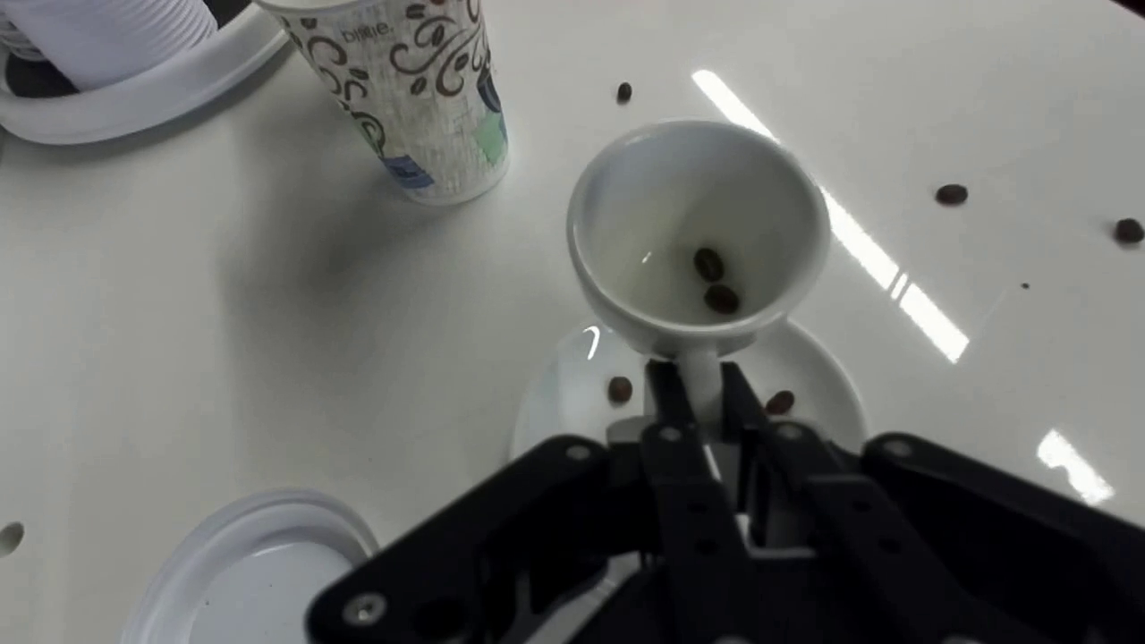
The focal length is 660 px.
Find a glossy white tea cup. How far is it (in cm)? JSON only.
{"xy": [684, 211], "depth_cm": 18.6}
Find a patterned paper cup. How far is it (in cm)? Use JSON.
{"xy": [426, 113], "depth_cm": 26.5}
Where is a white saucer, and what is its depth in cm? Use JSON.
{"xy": [822, 381], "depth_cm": 23.2}
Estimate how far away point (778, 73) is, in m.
0.339
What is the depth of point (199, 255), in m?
0.347
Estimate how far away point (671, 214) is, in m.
0.187
